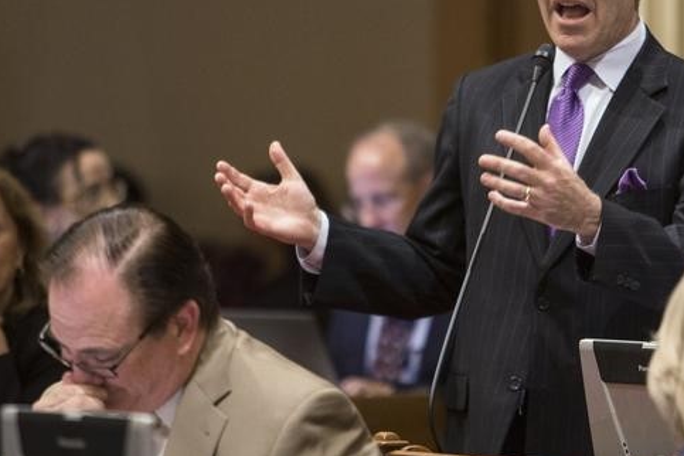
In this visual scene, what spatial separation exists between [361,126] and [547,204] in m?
12.8

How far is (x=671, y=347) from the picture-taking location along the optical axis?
5.20 m

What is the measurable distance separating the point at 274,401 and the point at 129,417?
1050 mm

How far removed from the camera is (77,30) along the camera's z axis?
2021cm

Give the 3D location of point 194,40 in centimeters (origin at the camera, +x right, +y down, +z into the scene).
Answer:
(-70, -89, 2020)

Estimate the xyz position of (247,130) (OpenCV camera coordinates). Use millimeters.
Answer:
(-447, -457, 19986)

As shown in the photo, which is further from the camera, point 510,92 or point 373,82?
point 373,82

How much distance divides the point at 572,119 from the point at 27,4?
1249cm

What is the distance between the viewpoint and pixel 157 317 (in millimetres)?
6387

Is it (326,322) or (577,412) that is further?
(326,322)

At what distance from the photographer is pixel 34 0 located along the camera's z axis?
20.1 m

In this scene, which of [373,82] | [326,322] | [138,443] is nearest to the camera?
[138,443]

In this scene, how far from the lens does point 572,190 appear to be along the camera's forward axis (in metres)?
6.84

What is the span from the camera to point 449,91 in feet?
55.7

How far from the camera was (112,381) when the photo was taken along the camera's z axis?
6404 millimetres

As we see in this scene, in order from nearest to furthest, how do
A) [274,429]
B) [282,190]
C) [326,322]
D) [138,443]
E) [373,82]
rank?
[138,443]
[274,429]
[282,190]
[326,322]
[373,82]

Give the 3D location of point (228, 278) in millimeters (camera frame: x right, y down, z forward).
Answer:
(-502, 223, 18804)

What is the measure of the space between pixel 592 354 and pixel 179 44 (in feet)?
45.3

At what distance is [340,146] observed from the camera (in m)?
19.7

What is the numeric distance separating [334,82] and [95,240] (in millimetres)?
13339

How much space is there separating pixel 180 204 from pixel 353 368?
20.3ft

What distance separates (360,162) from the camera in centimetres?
1394

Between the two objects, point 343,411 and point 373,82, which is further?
point 373,82
